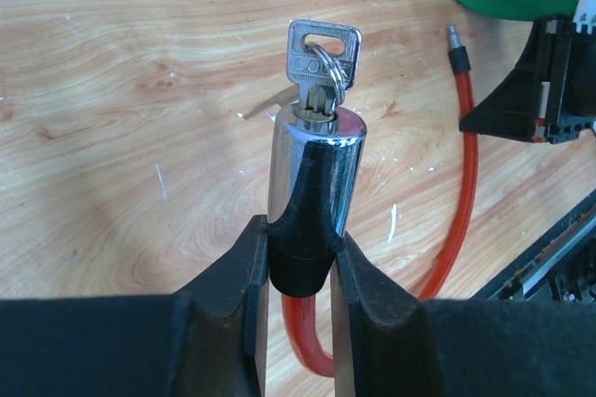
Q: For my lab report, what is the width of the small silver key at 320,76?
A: 1.7 centimeters.
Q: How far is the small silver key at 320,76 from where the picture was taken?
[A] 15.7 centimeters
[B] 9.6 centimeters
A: [B] 9.6 centimeters
